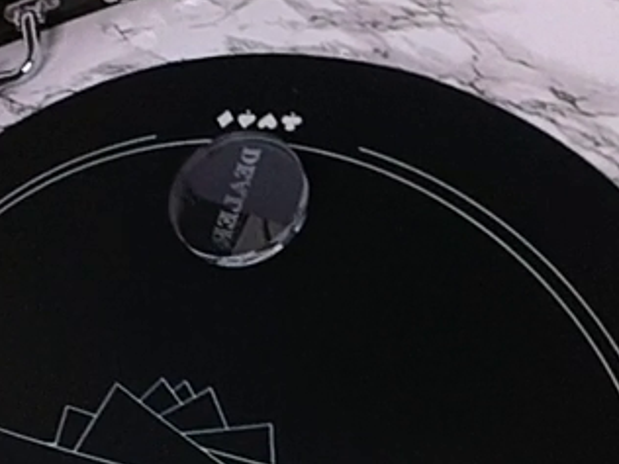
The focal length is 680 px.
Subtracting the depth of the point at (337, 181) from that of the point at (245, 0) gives 6.4 centimeters.
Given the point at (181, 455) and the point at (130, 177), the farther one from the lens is the point at (130, 177).
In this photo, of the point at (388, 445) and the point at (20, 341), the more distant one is the point at (20, 341).
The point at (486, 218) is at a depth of 26.3 centimeters.
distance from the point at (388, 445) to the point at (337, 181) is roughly 11.2 centimeters
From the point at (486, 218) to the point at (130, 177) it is 16.4 centimeters.
